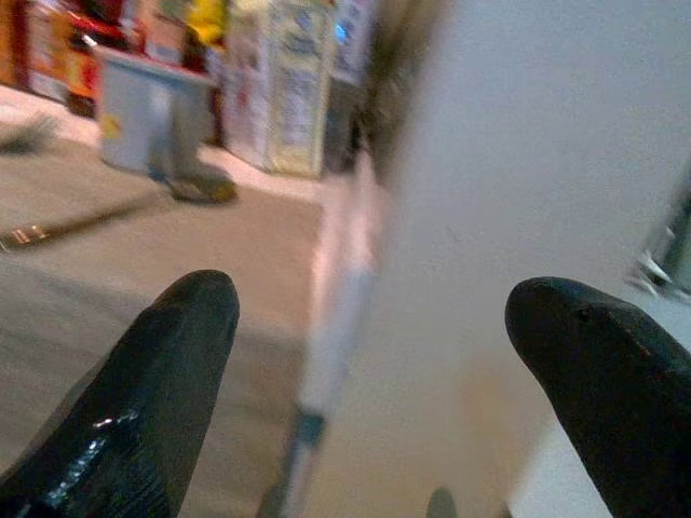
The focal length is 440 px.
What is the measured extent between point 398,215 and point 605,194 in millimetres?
73

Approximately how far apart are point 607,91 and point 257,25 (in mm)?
398

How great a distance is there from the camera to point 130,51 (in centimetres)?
44.8

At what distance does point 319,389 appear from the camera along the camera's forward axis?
184 mm

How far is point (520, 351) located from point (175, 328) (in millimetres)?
73

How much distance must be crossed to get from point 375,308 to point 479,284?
1.63 inches

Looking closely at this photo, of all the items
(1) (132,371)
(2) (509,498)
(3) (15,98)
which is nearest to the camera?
(1) (132,371)

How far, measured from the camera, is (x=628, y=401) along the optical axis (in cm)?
6.7

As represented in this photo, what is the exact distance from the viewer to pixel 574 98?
146 mm

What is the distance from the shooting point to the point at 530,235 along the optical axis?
16.1 cm

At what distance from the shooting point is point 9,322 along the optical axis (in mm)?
178

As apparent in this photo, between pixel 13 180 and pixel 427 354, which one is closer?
pixel 427 354

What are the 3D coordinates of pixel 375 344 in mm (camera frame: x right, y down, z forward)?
(12, 36, 178)

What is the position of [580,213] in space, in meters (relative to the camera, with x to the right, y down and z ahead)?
(0.085, -0.015, 0.157)

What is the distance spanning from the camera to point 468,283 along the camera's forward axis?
168 millimetres

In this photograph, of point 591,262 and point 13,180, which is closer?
point 591,262

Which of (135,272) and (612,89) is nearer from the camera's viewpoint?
(612,89)

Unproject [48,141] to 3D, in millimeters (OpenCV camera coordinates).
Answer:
(-243, -93, 356)

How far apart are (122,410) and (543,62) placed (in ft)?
0.502

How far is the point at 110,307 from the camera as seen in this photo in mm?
175

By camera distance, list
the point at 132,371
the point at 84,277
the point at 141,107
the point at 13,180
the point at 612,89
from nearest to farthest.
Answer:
1. the point at 132,371
2. the point at 612,89
3. the point at 84,277
4. the point at 13,180
5. the point at 141,107

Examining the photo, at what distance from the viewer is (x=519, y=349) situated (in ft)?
0.325

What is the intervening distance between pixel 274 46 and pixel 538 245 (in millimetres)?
380
